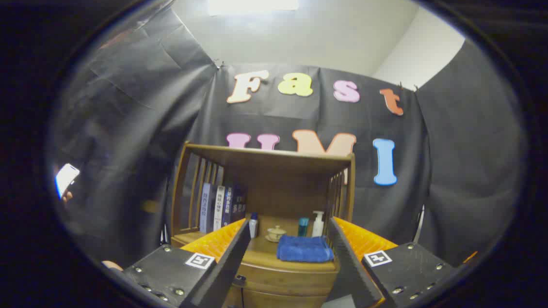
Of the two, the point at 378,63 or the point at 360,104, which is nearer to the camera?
the point at 360,104

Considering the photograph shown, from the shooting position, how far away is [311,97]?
3.180ft

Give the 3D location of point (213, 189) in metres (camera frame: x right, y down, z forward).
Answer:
(-0.262, 0.168, 0.631)

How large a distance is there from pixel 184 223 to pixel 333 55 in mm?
2124

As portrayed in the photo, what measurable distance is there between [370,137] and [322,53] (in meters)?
1.240

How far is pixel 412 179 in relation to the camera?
2.214 ft

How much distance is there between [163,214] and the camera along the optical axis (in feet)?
2.231

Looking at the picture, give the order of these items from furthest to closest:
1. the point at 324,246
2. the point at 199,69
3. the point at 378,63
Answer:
the point at 378,63 > the point at 199,69 > the point at 324,246

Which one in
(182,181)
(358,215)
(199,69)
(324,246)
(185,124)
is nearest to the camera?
(324,246)

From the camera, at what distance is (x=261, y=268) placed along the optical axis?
1.055 feet

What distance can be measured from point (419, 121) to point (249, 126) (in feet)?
4.106

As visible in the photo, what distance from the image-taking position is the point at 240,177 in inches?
31.41

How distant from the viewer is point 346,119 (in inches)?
34.92

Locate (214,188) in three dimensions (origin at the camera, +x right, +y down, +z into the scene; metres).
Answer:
(-0.259, 0.165, 0.637)

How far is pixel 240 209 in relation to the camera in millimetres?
671

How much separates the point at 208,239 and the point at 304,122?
88.9 centimetres

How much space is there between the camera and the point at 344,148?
82.1cm

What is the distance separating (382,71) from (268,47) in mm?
1323

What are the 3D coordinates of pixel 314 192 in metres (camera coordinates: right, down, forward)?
(0.190, 0.210, 0.717)

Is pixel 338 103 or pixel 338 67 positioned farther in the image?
pixel 338 67

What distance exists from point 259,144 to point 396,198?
868mm

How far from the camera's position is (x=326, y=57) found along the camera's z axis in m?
1.352

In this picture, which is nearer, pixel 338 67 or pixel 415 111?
pixel 415 111
